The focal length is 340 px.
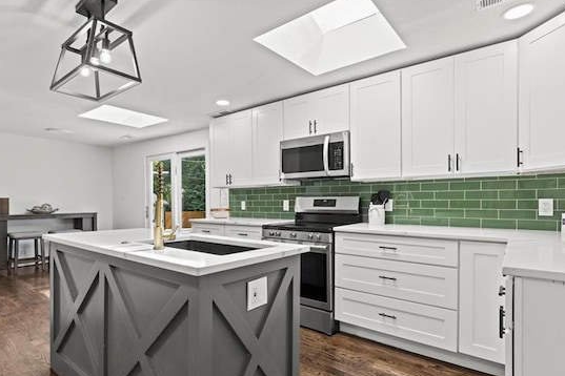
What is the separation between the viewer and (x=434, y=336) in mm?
2448

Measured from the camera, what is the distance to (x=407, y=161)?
2.88 metres

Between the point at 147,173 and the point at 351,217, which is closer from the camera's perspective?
the point at 351,217

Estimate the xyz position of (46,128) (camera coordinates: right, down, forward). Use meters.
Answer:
(-3.72, -0.93, 5.28)

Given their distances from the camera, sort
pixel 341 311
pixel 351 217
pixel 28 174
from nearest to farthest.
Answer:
pixel 341 311 < pixel 351 217 < pixel 28 174

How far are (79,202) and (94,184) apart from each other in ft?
1.49

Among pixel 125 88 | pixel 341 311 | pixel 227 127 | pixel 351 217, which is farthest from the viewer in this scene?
pixel 227 127

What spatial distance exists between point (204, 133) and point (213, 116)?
796 millimetres

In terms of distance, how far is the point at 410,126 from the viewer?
286 cm

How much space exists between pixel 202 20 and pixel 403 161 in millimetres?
1903

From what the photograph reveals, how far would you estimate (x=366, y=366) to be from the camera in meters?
2.37

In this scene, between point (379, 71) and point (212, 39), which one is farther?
point (379, 71)

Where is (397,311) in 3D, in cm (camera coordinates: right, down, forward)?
(90, 97, 262)

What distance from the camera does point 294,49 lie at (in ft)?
9.17

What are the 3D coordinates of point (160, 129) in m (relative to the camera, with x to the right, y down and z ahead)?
(-1.94, -0.92, 5.33)

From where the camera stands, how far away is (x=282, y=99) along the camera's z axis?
3796 mm

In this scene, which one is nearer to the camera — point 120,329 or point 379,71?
point 120,329

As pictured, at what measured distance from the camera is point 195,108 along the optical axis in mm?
4179

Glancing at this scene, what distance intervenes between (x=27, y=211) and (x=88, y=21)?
5413 millimetres

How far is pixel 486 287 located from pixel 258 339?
64.6 inches

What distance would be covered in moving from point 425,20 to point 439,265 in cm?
166

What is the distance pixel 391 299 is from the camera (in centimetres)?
264

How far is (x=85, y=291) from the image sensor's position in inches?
75.8
